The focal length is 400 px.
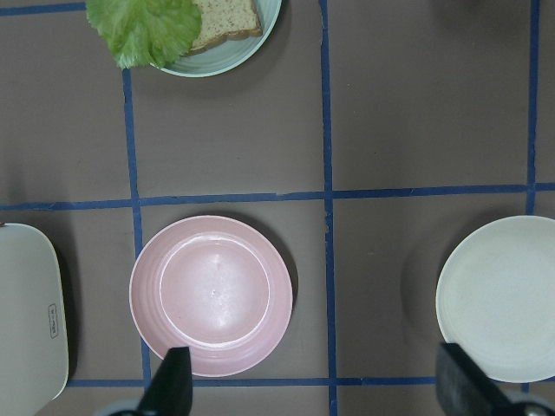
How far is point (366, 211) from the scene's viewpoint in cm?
50.0

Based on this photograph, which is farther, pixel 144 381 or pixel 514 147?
pixel 144 381

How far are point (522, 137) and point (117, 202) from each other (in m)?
0.51

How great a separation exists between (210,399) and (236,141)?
339 millimetres

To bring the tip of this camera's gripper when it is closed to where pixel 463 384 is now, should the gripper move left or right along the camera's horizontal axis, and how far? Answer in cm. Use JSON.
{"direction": "right", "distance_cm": 4.5}

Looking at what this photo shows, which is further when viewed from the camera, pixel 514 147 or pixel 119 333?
pixel 119 333

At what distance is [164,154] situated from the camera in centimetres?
50.7

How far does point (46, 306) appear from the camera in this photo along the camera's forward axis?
1.601 feet

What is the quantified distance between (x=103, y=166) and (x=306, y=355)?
35.5 centimetres

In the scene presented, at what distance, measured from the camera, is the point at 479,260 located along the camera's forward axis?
0.49 metres

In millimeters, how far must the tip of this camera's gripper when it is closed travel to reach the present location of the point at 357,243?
354

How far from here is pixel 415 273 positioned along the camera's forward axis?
19.77 inches

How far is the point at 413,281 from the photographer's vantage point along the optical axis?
503mm

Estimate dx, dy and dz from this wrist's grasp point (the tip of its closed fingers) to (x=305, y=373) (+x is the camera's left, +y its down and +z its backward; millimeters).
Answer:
(-21, 156, -361)

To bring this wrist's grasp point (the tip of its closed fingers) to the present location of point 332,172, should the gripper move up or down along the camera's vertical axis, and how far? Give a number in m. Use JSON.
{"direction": "up", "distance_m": 0.103}

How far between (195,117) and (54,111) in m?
0.18

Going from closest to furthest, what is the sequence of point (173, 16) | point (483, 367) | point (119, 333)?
point (173, 16) < point (483, 367) < point (119, 333)

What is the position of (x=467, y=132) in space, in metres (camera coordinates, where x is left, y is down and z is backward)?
(-0.227, -0.094, -0.485)

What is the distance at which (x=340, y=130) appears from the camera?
0.49 meters

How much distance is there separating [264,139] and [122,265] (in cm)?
24.6

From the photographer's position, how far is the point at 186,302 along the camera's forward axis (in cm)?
52.1

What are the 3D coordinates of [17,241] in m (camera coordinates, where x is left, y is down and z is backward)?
(0.306, 0.037, -0.469)

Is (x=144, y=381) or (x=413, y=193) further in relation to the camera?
(x=144, y=381)

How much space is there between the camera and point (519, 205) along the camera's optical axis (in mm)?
488

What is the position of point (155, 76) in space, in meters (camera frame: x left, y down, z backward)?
(0.154, -0.165, -0.498)

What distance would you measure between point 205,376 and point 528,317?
0.41 meters

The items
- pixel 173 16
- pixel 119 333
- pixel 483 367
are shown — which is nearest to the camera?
pixel 173 16
